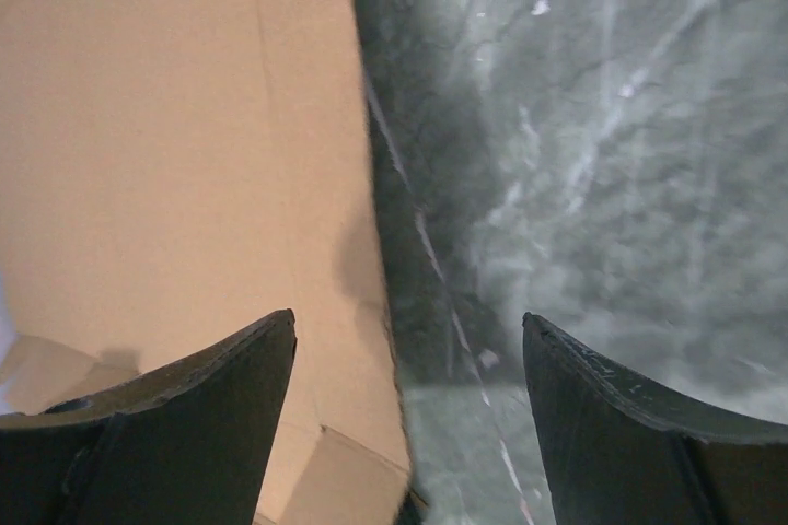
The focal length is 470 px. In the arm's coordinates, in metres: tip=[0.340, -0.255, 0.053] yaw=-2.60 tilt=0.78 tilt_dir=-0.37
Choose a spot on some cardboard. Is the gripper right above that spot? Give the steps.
Cardboard: at (165, 123)
Where the gripper would land: (465, 285)
Offset right in the picture ≈ -0.178 m
Offset up in the picture ≈ 0.059 m
Picture right, in the arm's axes = (cos(yaw), sin(yaw)) = (cos(-2.60), sin(-2.60)) = (-0.857, -0.516)
Picture up, in the arm's axes = (-sin(yaw), cos(yaw)) = (0.516, -0.857)
Move = offset right * picture right + offset up * picture up = -0.178 * (-0.857, -0.516) + 0.059 * (0.516, -0.857) = (0.183, 0.041) m
Target = tip + move = (0.340, -0.255) + (0.183, 0.041) = (0.523, -0.214) m
Distance to move = sqrt(0.183^2 + 0.041^2) = 0.188 m
Lined up (within 0.02 m)? 0.188 >= 0.02, so no
